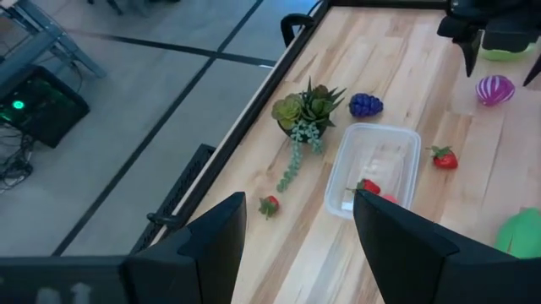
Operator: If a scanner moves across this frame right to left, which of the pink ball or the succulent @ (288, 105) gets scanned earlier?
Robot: The pink ball
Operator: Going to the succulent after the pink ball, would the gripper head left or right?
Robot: Left
